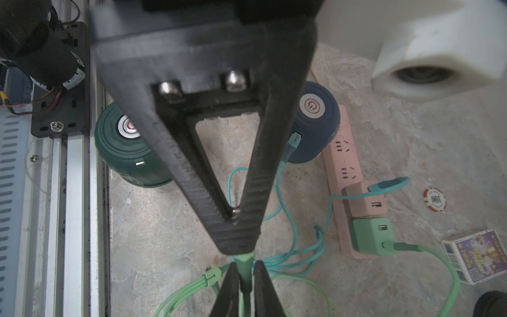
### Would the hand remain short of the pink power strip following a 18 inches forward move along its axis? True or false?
false

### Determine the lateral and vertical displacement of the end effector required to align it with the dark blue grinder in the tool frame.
3.0 inches to the right and 1.6 inches up

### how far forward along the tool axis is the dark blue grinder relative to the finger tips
5.3 inches

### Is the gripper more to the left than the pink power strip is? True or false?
true

